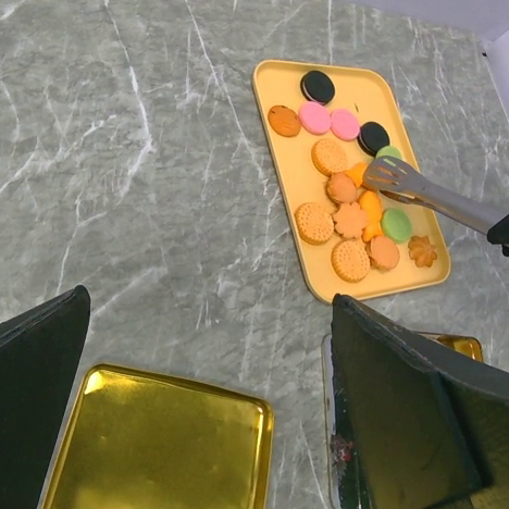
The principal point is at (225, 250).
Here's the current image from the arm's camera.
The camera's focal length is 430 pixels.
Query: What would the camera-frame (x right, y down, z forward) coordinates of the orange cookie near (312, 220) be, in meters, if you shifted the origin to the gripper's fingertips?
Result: (0.102, -0.051, 0.323)
